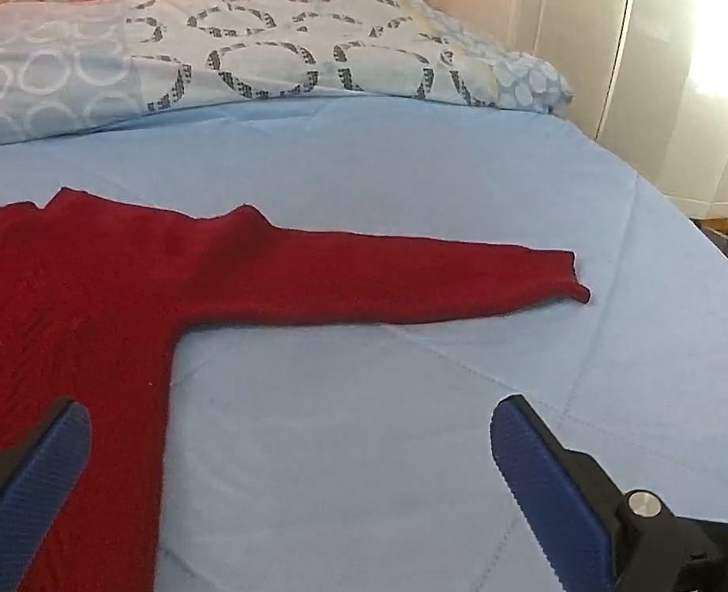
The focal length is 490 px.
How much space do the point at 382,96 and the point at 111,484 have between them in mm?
696

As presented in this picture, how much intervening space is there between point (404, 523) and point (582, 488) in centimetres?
21.1

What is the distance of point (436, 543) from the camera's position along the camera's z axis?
0.26 metres

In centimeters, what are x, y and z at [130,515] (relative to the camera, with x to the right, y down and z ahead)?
(-12.4, 12.5, 22.8)

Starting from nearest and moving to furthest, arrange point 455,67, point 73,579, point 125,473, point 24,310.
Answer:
point 73,579 → point 125,473 → point 24,310 → point 455,67

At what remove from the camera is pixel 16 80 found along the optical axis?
0.56 metres

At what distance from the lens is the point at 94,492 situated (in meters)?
0.23

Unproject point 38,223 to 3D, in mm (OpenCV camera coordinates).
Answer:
(-329, -72, 413)

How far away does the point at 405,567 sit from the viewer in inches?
9.61

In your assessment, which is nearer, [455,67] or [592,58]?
[455,67]

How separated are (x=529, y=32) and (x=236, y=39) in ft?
2.64

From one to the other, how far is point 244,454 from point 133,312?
0.15m

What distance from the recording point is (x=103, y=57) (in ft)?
1.96

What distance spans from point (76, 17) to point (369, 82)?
1.921ft

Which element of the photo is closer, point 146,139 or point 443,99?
point 146,139

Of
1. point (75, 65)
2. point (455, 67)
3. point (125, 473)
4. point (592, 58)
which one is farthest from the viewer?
point (592, 58)

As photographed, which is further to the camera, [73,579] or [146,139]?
[146,139]

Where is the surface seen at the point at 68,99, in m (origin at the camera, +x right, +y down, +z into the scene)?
(-0.433, -0.294, 0.586)

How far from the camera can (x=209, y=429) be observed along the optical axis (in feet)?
0.97

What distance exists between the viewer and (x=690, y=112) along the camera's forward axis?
1.35 metres

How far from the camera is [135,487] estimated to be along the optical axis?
0.800 feet

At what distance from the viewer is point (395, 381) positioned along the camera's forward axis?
1.154 ft

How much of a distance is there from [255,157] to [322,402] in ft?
1.26
